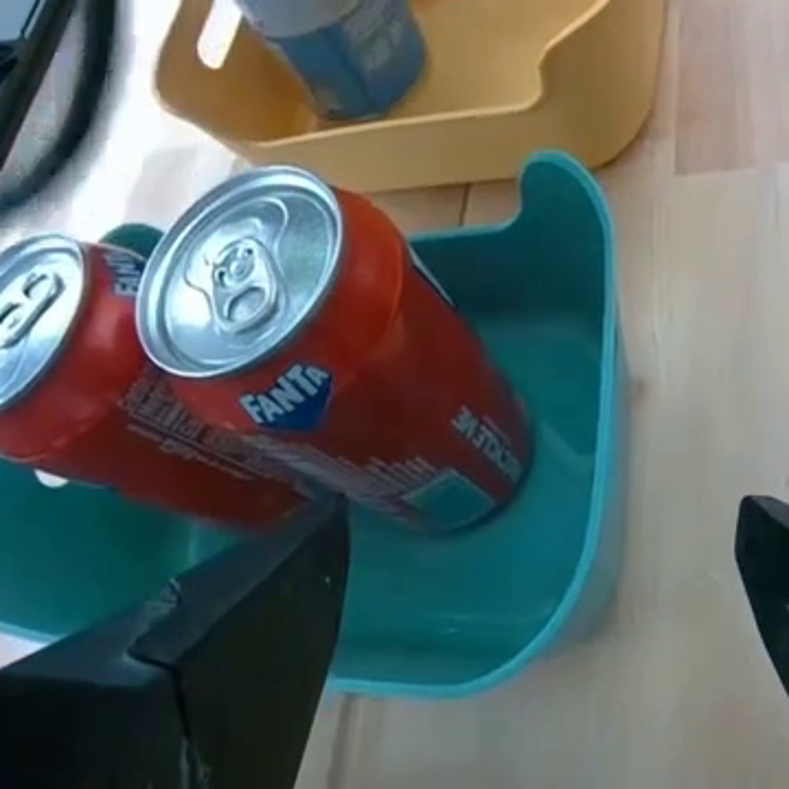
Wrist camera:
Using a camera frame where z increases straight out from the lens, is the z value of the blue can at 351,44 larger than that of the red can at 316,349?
yes
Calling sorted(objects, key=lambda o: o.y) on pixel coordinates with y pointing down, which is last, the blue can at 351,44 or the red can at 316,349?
the red can
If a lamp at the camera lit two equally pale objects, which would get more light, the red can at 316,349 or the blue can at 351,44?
the red can
